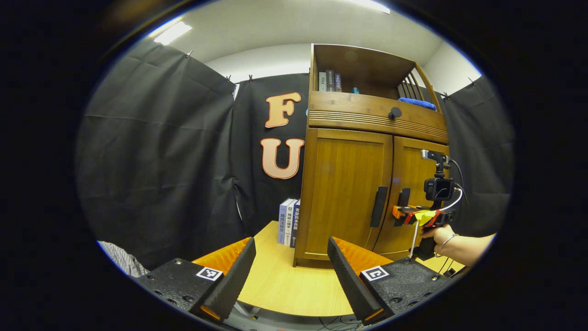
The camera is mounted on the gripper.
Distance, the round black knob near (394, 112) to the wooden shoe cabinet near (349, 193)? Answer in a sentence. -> distance from the round black knob near (394, 112) to the wooden shoe cabinet near (349, 193) is roughly 331 mm
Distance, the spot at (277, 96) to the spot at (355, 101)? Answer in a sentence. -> distance from the spot at (277, 96) to the spot at (355, 101) is roughly 807 mm
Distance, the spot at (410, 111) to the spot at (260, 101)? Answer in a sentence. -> distance from the spot at (410, 111) to the spot at (260, 101) is roughly 1069 mm
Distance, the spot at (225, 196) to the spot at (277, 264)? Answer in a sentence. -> distance from the spot at (225, 196) to the spot at (277, 264) is roughly 720 mm
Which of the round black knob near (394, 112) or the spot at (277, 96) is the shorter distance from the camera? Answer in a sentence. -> In the comparison between the round black knob near (394, 112) and the spot at (277, 96), the closer to the camera is the round black knob near (394, 112).
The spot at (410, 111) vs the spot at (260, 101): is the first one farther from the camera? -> No.
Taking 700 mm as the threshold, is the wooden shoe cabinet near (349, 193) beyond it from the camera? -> No.
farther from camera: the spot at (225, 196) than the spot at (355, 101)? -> Yes.
